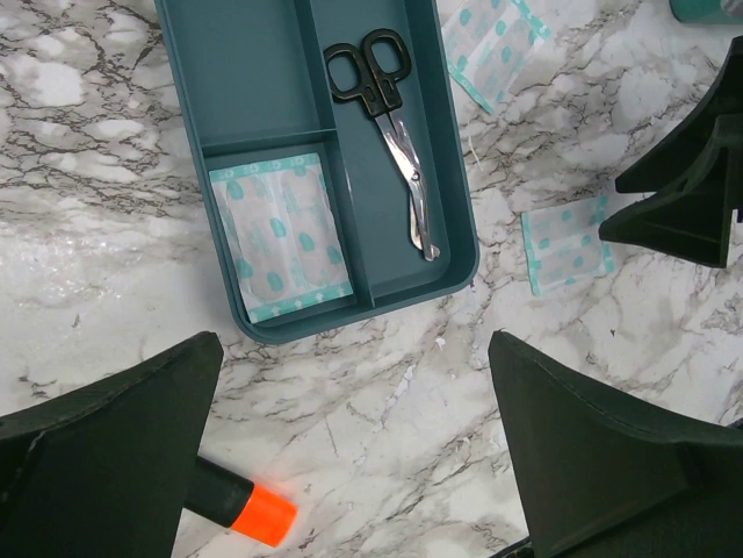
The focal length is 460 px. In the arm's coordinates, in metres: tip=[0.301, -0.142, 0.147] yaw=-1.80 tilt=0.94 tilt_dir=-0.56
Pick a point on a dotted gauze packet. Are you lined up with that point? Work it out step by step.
Dotted gauze packet: at (272, 202)
Going straight down, the gripper lands at: (274, 315)
Gap right in the picture ≈ -0.001 m
Gap up in the picture ≈ 0.066 m
Picture right, in the arm's axes = (cos(yaw), sin(yaw)) = (cos(-1.80), sin(-1.80)) = (-0.227, -0.974)
Picture up, in the arm's axes = (-sin(yaw), cos(yaw)) = (0.974, -0.227)
Move = gap right * picture right + gap up * picture up = -0.001 * (-0.227, -0.974) + 0.066 * (0.974, -0.227) = (0.065, -0.014) m
New position = tip + move = (0.301, -0.142) + (0.065, -0.014) = (0.366, -0.156) m
Length of the move = sqrt(0.065^2 + (-0.014)^2) = 0.066 m
Lined up (within 0.02 m)? 0.066 >= 0.02, so no
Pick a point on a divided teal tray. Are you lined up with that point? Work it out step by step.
Divided teal tray: at (272, 109)
Going straight down, the gripper lands at: (274, 315)
Gap right in the picture ≈ -0.001 m
Gap up in the picture ≈ 0.120 m
Picture right, in the arm's axes = (cos(yaw), sin(yaw)) = (cos(-1.80), sin(-1.80)) = (-0.227, -0.974)
Picture up, in the arm's axes = (-sin(yaw), cos(yaw)) = (0.974, -0.227)
Move = gap right * picture right + gap up * picture up = -0.001 * (-0.227, -0.974) + 0.120 * (0.974, -0.227) = (0.117, -0.026) m
New position = tip + move = (0.301, -0.142) + (0.117, -0.026) = (0.418, -0.168) m
Length of the move = sqrt(0.117^2 + (-0.026)^2) = 0.120 m
Lined up (within 0.02 m)? 0.120 >= 0.02, so no
